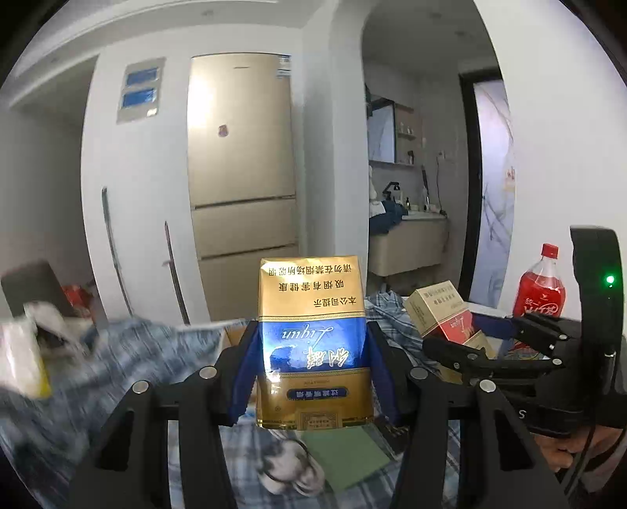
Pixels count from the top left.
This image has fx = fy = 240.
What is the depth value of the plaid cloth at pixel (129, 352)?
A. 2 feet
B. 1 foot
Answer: B
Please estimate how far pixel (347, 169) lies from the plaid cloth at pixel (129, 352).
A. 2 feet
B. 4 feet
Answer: B
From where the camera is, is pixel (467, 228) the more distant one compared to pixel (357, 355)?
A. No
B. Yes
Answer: B
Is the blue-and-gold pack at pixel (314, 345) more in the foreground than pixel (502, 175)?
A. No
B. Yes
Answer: B
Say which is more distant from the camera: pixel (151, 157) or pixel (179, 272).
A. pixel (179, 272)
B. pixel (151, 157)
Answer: A
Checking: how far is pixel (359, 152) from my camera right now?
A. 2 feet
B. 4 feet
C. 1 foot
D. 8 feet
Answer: B
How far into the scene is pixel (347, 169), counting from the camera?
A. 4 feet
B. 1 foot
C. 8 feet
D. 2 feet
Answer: A
